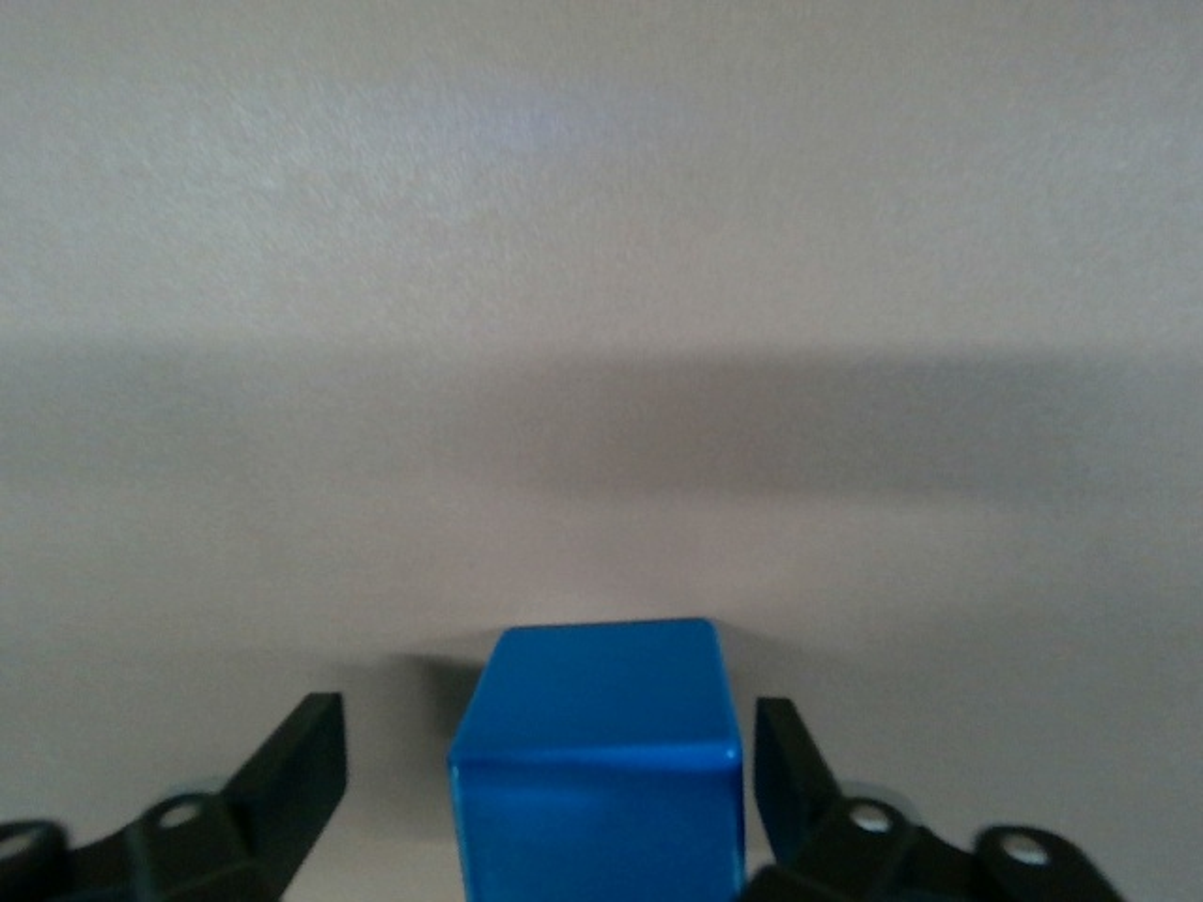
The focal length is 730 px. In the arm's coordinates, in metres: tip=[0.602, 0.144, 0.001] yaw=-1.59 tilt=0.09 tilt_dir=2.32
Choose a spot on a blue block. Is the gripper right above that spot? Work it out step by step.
Blue block: at (593, 762)
Where the gripper would land: (558, 718)
Error right in the image ≈ 0.011 m
Error up in the image ≈ 0.016 m (measured in the arm's xy plane; from this camera angle, the point appears below the landing spot)
Image right, in the arm's axes = (cos(yaw), sin(yaw)) = (cos(-1.59), sin(-1.59)) = (-0.019, -1.000)
Image up, in the arm's axes = (-sin(yaw), cos(yaw)) = (1.000, -0.019)
Move = error right · image right + error up · image up = 0.011 · (-0.019, -1.000) + 0.016 · (1.000, -0.019) = (0.016, -0.011) m
New position = tip + move = (0.602, 0.144) + (0.016, -0.011) = (0.618, 0.133) m
Length of the move = √(0.016² + (-0.011)²) = 0.019 m
Lined up (within 0.02 m)? 0.019 < 0.02, so yes
